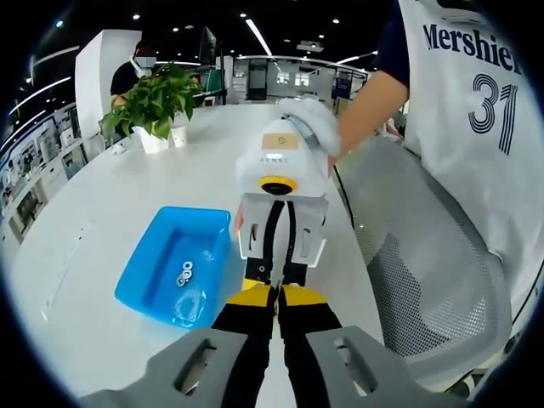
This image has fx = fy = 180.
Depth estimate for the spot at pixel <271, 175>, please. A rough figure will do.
0.12 m.
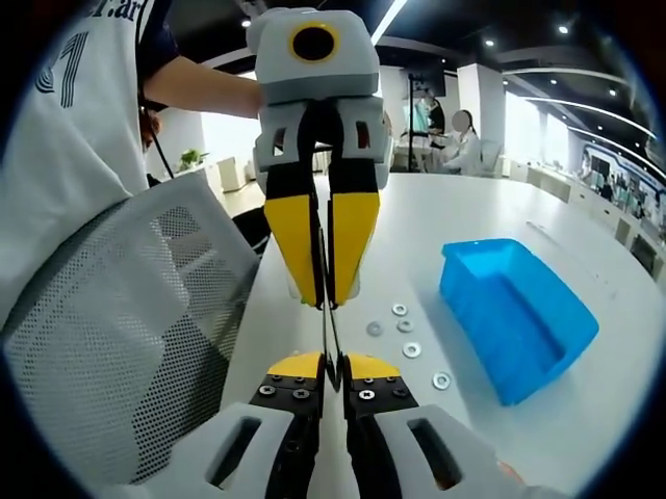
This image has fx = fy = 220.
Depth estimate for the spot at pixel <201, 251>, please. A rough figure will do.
0.23 m.
